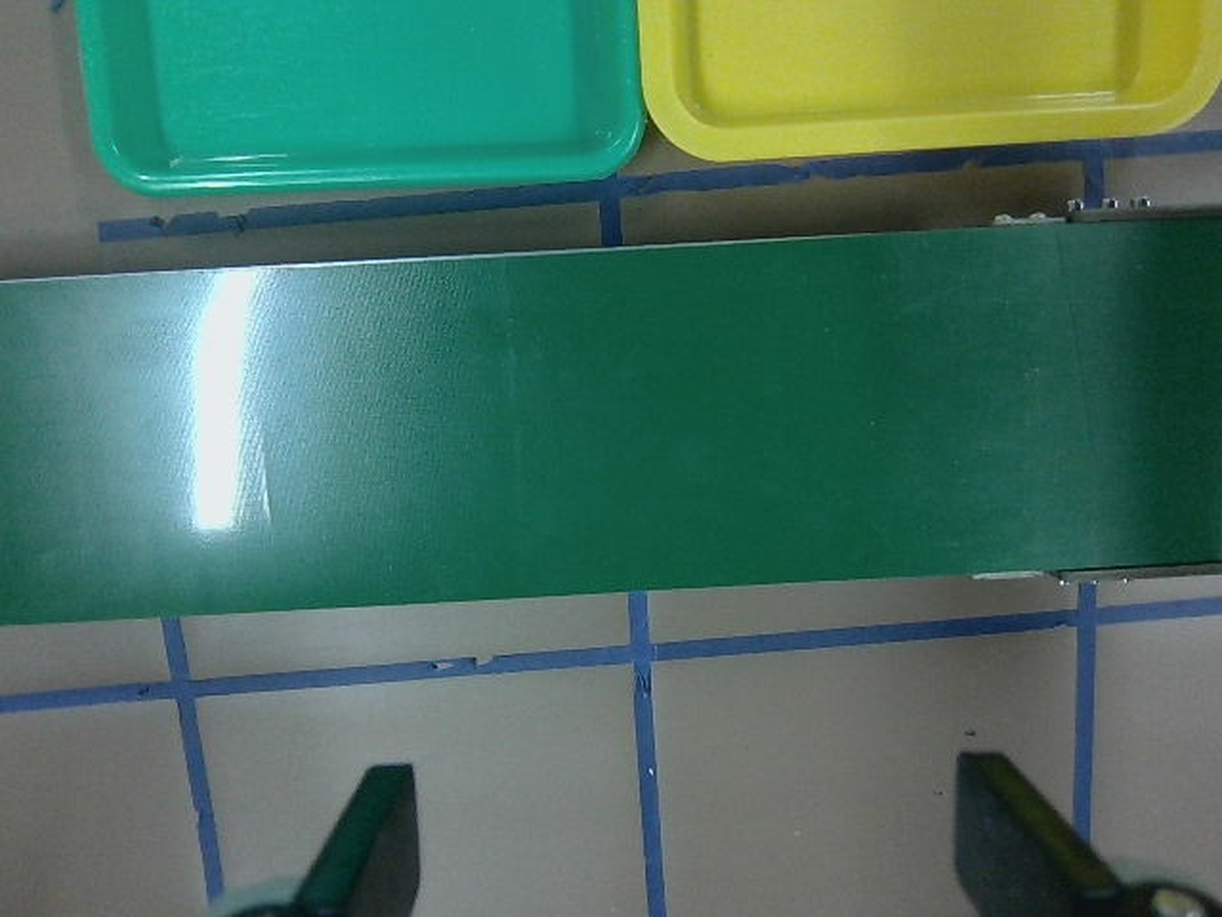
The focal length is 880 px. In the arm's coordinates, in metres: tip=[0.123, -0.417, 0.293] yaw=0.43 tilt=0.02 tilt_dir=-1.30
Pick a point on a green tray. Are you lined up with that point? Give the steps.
Green tray: at (218, 94)
Spot straight below the gripper: (646, 533)
Offset right in the image ≈ -0.198 m
Offset up in the image ≈ 0.203 m
Image right, in the arm's axes = (cos(yaw), sin(yaw)) = (cos(0.43), sin(0.43)) = (0.909, 0.417)
Image up, in the arm's axes = (-sin(yaw), cos(yaw)) = (-0.417, 0.909)
Move = offset right * image right + offset up * image up = -0.198 * (0.909, 0.417) + 0.203 * (-0.417, 0.909) = (-0.265, 0.102) m
Goal = tip + move = (0.123, -0.417) + (-0.265, 0.102) = (-0.142, -0.315) m
Length of the move = sqrt((-0.265)^2 + 0.102^2) = 0.284 m
Lined up (within 0.02 m)? 0.284 >= 0.02, so no
